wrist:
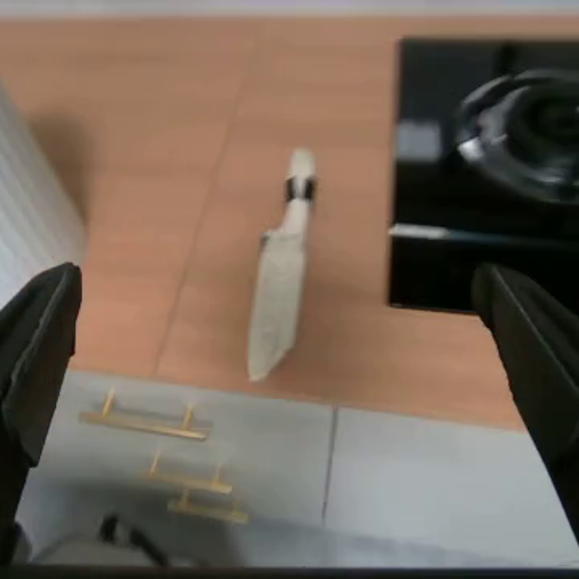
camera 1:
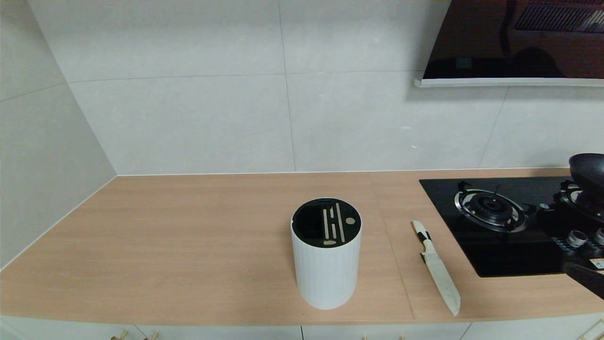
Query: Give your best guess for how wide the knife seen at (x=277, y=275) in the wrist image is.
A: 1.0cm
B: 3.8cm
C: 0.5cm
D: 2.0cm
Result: B
